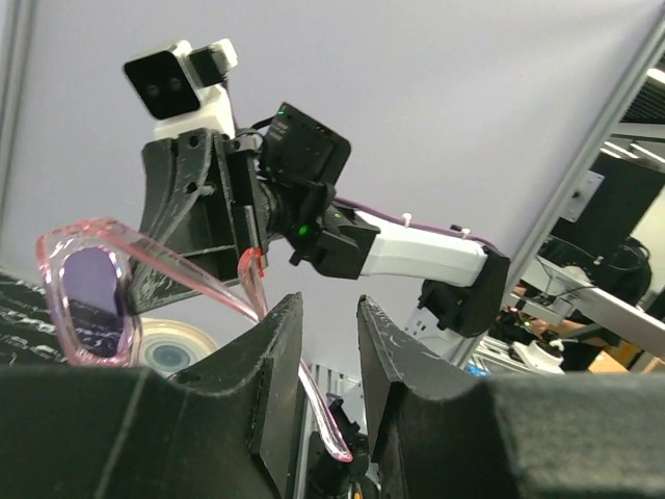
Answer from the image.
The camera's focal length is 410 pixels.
which farther the spot at pixel (44,340) vs the spot at pixel (71,145) - The spot at pixel (71,145)
additional distance the spot at pixel (423,37) beyond the spot at pixel (353,256) - 31.1 cm
depth at the spot at pixel (316,276) - 87.4 cm
Distance (the spot at pixel (316,276), the spot at pixel (165,192)) - 64.7 cm
the spot at pixel (165,192) depth estimate - 23.6 cm
